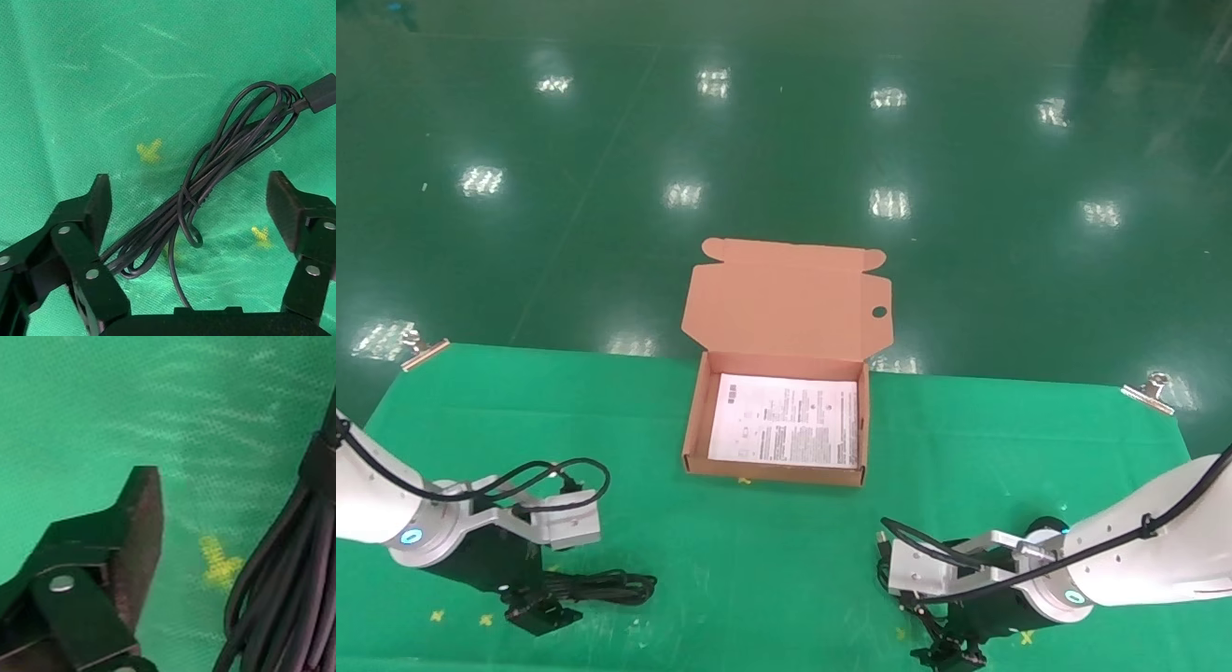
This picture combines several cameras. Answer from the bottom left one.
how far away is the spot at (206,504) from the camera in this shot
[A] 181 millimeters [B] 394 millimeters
A

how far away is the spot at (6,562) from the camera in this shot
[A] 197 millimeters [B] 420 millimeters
A

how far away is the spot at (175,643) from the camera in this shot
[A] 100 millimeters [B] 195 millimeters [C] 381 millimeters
B

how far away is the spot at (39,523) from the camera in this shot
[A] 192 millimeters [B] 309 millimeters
A

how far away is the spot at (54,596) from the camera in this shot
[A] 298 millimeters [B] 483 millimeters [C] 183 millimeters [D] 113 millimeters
D

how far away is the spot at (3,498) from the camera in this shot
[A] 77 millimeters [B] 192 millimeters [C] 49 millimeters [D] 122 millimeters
B

